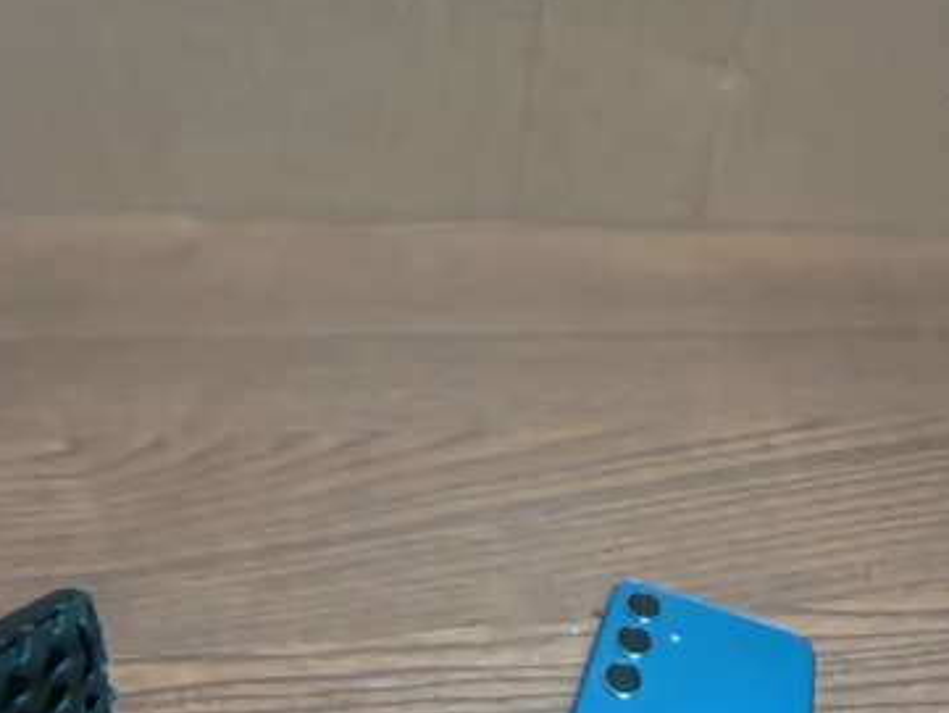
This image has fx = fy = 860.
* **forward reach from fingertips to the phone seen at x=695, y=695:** 13.0 cm
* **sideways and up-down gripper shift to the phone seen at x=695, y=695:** 5.8 cm right, 15.9 cm down
